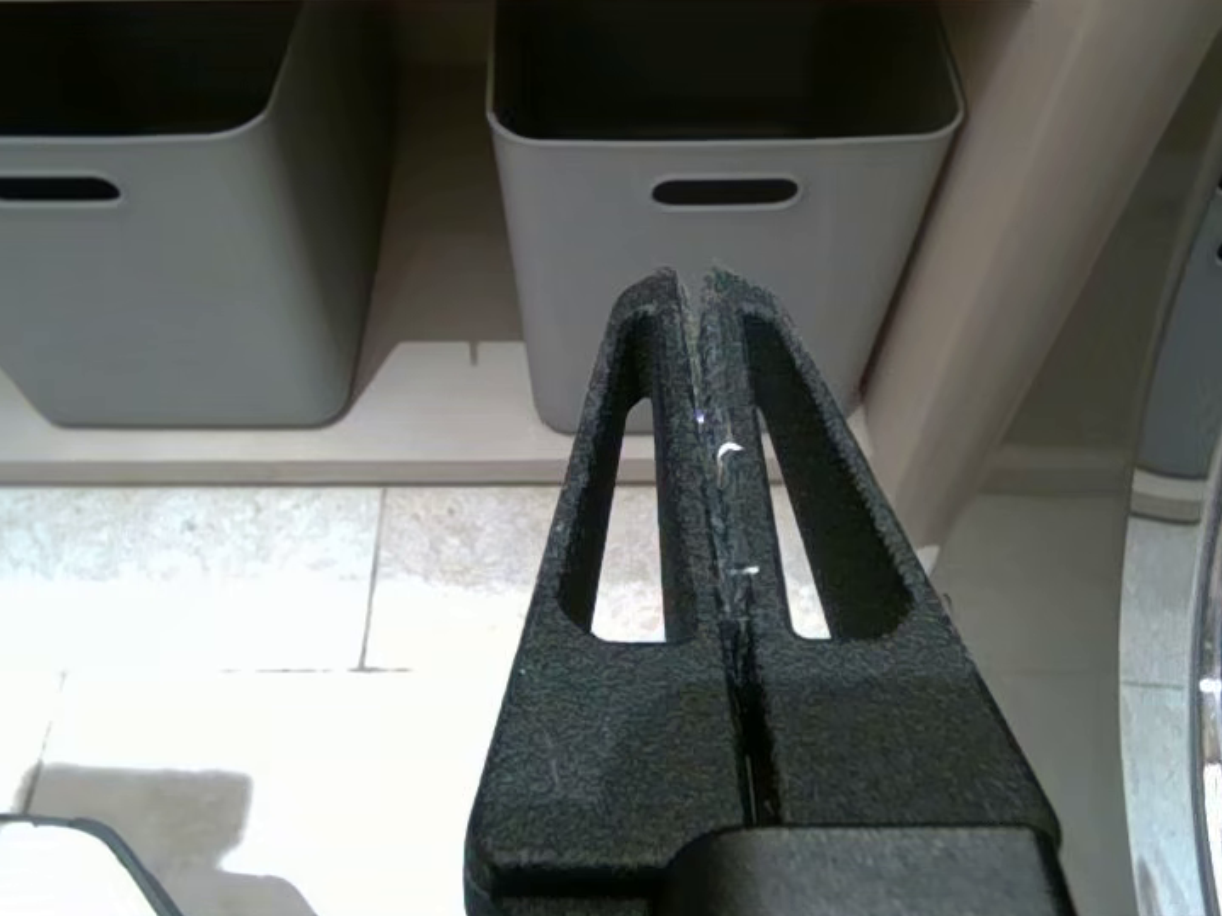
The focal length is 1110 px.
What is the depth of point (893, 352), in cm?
74.3
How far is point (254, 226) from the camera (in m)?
0.64
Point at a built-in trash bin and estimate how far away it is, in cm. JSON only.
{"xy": [738, 77], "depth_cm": 84.4}
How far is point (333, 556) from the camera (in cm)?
80.3
